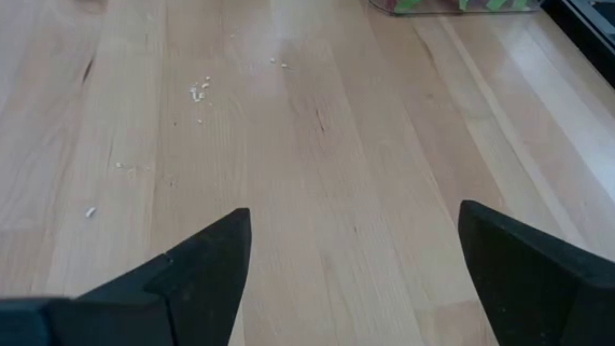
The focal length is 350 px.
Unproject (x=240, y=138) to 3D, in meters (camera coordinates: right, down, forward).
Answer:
(-0.045, -0.023, 0.239)

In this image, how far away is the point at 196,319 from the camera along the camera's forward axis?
70 millimetres

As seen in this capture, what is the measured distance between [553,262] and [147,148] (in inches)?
8.63

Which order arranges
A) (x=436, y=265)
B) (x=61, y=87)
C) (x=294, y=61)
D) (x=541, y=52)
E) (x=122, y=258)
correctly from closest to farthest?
(x=122, y=258) < (x=436, y=265) < (x=61, y=87) < (x=294, y=61) < (x=541, y=52)

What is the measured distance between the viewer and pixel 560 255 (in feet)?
0.23

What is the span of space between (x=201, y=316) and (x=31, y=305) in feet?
0.13

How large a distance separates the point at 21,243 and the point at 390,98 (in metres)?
0.26

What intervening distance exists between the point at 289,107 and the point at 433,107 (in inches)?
4.73

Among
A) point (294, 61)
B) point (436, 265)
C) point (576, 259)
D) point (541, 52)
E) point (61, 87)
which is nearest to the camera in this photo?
point (576, 259)

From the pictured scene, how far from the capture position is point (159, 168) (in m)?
0.22

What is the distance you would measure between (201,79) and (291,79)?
68 mm

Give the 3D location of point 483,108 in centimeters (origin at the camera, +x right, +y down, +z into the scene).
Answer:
(15.1, -5.5, 29.4)

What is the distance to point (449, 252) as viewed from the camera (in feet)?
0.71

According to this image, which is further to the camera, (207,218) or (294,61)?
(294,61)

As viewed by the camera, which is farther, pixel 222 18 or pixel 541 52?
pixel 541 52

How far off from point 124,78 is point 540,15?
0.45 meters

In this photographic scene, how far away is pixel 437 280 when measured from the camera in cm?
20.4

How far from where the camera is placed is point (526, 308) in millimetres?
76

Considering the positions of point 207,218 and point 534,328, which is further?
point 207,218

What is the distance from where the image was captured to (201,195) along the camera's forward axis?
0.21 m

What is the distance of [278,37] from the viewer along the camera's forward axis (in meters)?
0.30

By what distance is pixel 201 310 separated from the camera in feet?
0.24

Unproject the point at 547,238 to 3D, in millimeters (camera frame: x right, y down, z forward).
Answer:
(55, 15, 78)
